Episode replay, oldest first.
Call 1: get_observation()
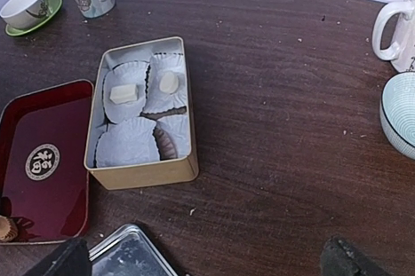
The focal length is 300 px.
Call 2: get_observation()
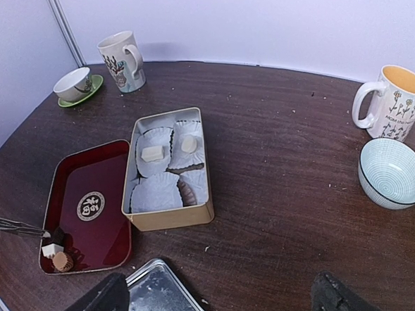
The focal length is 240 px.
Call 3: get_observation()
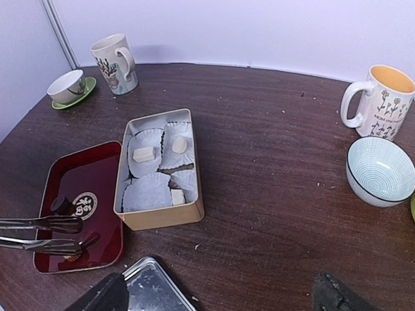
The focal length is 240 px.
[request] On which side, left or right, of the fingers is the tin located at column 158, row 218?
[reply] left
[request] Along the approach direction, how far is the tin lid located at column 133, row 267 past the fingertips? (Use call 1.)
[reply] 10.7 centimetres
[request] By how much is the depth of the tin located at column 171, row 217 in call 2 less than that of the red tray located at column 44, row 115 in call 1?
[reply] 12.1 centimetres
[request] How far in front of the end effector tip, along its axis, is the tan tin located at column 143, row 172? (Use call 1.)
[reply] 17.5 centimetres
